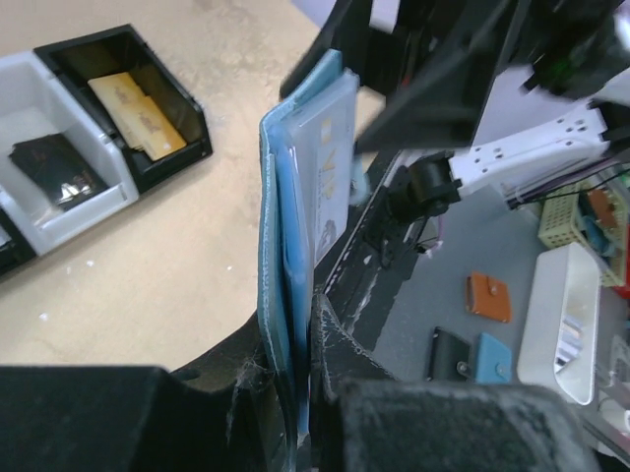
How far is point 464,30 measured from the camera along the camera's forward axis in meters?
0.20

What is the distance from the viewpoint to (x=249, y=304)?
51.8 centimetres

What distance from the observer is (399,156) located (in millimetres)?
755

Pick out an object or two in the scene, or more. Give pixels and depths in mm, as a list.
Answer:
- pale card (332,147): 174 mm
- card holder (279,246): 98 mm

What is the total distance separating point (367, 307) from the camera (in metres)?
0.60

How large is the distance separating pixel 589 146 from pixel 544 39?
0.27 m

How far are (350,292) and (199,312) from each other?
233 mm

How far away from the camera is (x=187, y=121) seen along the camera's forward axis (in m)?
0.51

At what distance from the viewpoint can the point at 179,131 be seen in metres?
0.53

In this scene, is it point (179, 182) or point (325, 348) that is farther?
point (179, 182)

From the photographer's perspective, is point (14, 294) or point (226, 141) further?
point (226, 141)

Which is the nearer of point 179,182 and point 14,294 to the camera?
point 14,294

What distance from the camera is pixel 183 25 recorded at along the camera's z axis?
2.004 ft

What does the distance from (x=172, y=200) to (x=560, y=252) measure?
30.92 inches

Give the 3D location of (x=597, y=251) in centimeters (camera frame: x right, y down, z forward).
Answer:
(63.7, 2.7, 87.0)

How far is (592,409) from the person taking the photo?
2.525ft

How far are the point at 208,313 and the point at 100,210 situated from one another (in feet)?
0.57

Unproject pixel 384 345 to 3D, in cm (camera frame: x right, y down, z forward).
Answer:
(10.0, 16.5, 59.4)
